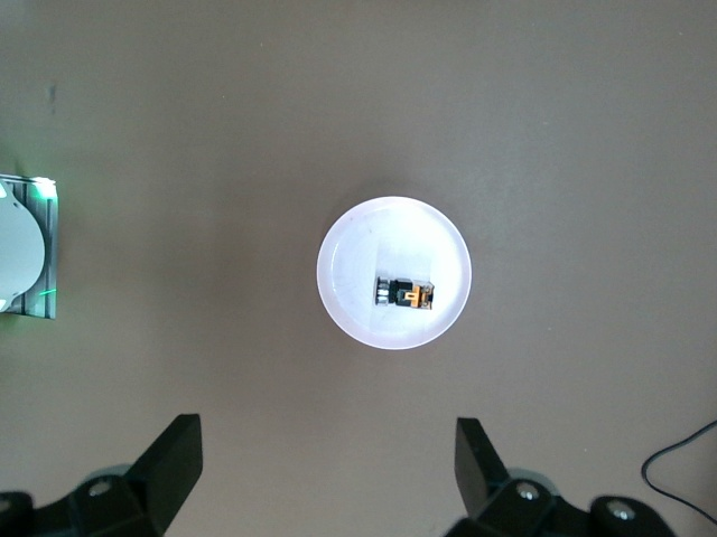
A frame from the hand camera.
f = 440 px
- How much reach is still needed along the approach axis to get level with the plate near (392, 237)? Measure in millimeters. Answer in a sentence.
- For the fingertips to be even with the plate near (392, 237), the arm must advance 373mm.
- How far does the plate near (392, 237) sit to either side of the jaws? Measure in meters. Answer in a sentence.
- To line the gripper up with the plate near (392, 237), it needs to move 0.052m to the right.
